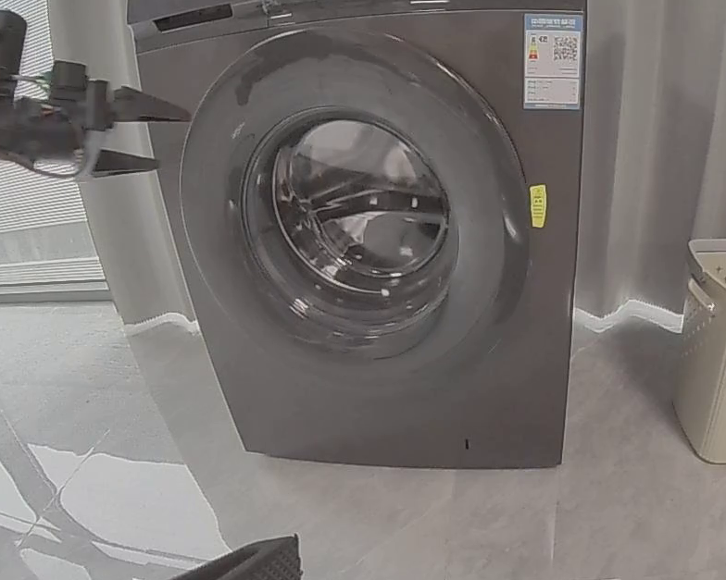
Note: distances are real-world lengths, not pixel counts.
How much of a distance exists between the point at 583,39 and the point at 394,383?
54.8 cm

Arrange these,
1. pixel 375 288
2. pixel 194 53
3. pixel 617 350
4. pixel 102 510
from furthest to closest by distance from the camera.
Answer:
pixel 617 350
pixel 102 510
pixel 375 288
pixel 194 53

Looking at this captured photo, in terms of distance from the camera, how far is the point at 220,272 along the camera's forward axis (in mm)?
734

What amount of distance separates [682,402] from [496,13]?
0.746 meters

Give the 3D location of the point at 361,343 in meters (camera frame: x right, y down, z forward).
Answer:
(-0.003, 0.080, 0.733)

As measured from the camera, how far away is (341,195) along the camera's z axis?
68.9 centimetres

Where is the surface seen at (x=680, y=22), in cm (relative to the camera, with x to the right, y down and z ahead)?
(66.1, -61.6, 82.5)

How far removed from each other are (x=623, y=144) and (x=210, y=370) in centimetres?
114.6

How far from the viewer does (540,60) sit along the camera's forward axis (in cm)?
48.8

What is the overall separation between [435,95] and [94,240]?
1.228 meters

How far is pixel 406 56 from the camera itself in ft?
1.753

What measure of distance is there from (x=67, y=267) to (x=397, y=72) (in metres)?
1.842

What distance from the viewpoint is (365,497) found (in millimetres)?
800

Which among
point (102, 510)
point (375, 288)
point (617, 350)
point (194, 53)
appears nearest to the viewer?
point (194, 53)

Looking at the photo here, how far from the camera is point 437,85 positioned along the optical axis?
1.769ft

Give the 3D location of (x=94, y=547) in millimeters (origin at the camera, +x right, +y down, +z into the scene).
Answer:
(-498, 436, 776)

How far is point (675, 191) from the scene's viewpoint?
3.234 ft

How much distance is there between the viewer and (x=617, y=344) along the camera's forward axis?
41.87 inches

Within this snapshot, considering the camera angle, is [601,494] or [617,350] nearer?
[601,494]

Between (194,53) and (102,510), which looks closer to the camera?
(194,53)

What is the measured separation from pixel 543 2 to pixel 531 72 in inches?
3.18

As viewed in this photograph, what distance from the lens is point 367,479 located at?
2.744ft

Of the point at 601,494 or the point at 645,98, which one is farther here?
the point at 645,98
